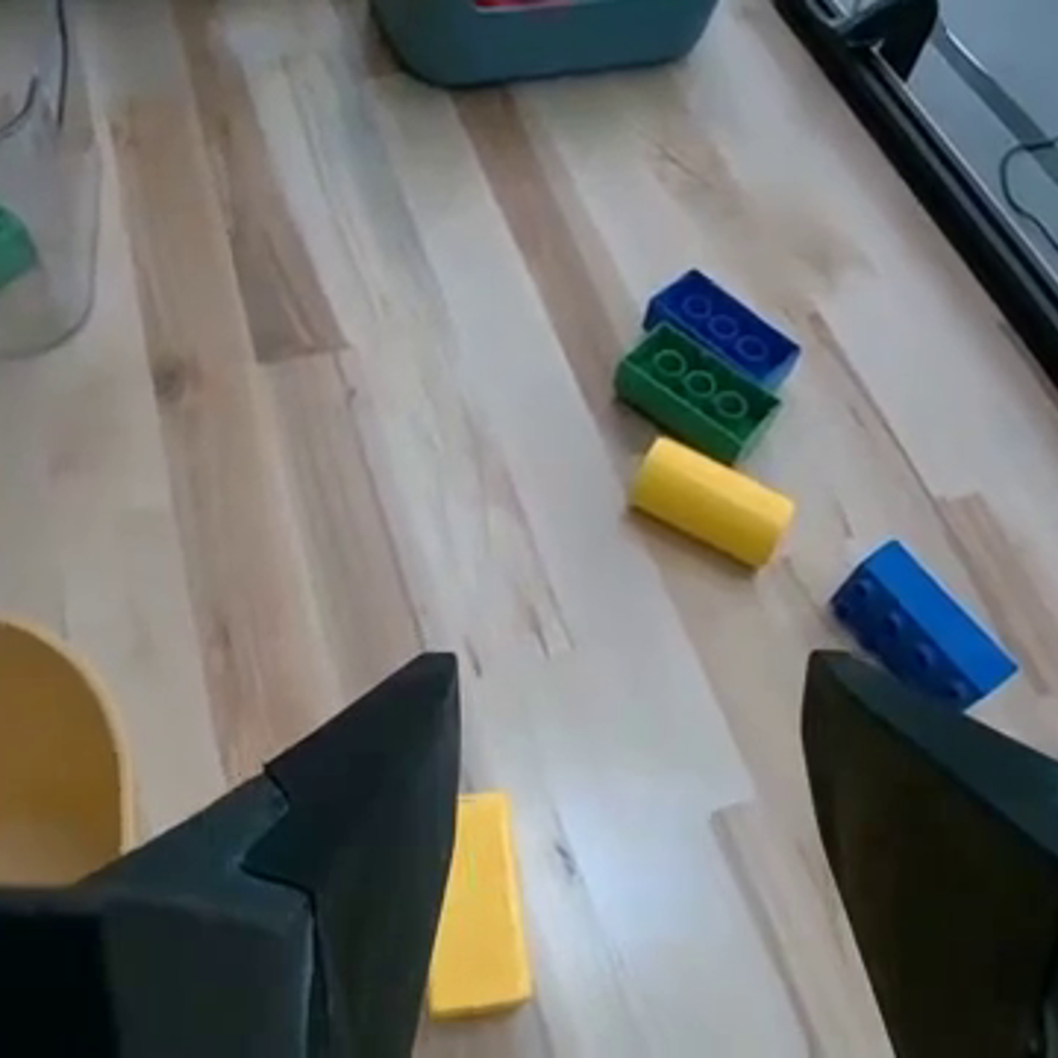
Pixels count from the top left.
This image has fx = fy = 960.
Question: Relative to the yellow cylinder at pixel (715, 504), is the camera's pointing error a leftward one?
Answer: Yes.

Question: If the loose yellow brick at pixel (477, 900) were pushed sideways until it fit snugly against the yellow cylinder at pixel (715, 504), which way would it travel in the photo, left or right?
Answer: Right.

